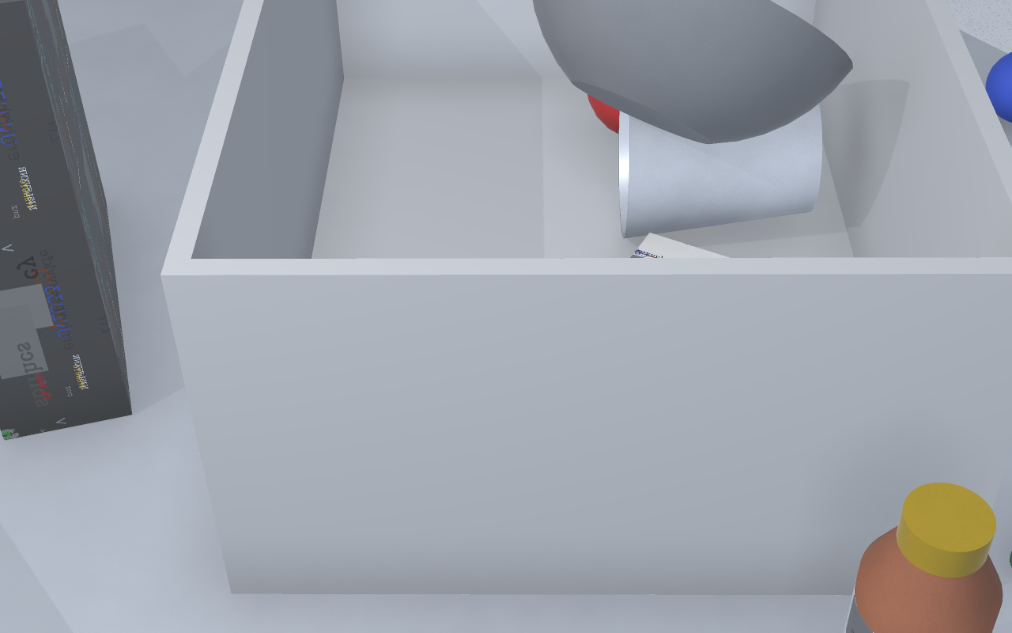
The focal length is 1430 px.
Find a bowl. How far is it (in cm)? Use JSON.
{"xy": [695, 62], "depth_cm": 58.4}
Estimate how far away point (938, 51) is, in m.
0.588
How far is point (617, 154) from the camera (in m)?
0.815
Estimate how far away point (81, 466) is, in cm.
64.3
